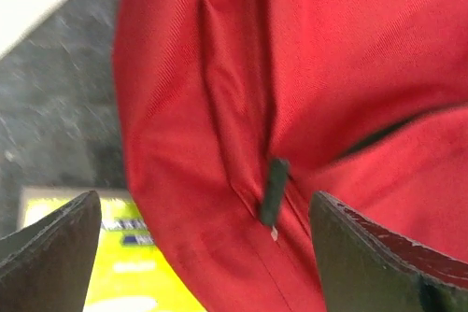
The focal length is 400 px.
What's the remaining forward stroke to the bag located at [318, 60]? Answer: 0.111 meters.
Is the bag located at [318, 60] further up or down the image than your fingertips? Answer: Up.
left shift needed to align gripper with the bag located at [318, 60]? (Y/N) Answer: N
